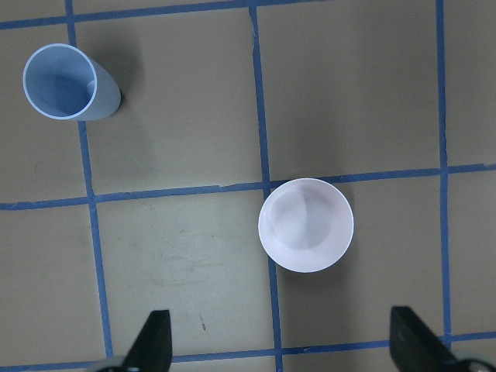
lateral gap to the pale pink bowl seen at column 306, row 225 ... Right: 6.4 cm.
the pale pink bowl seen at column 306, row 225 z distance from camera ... 48.5 cm.
